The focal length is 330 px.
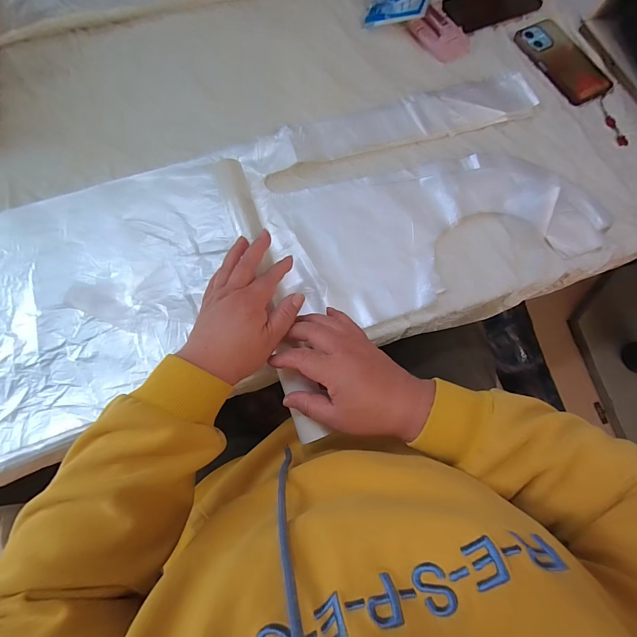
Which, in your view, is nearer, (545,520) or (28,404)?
(545,520)

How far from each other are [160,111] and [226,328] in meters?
0.392

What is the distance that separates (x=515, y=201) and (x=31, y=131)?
0.665 m

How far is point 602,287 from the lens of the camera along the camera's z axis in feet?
2.184

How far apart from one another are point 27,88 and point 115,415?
1.730 feet

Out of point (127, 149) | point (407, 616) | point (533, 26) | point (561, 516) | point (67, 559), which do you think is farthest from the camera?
point (533, 26)

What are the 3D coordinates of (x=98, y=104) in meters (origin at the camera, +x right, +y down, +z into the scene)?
(-0.316, -0.307, 0.494)

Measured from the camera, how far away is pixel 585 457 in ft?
0.856

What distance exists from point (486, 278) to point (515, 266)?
0.040 meters

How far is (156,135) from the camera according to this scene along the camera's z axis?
0.493 m

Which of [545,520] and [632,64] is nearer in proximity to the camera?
[545,520]

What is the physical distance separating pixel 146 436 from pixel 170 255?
0.245 m

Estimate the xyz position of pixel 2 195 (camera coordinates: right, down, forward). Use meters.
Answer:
(-0.419, -0.162, 0.455)

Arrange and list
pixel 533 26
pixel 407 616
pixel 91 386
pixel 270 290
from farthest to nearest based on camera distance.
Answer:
pixel 533 26 > pixel 91 386 > pixel 270 290 > pixel 407 616

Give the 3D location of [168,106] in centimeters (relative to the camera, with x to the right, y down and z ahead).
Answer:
(-22.1, -31.3, 50.5)

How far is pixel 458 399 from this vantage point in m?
0.297

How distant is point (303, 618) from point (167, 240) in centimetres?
41.0

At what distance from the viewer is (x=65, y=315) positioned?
40.3 cm

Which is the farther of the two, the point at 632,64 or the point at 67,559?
the point at 632,64

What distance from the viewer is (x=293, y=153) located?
46.1 cm

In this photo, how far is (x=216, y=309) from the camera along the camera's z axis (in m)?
0.337

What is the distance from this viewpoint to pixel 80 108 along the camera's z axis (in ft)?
1.605

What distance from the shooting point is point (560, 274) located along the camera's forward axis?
43.7cm
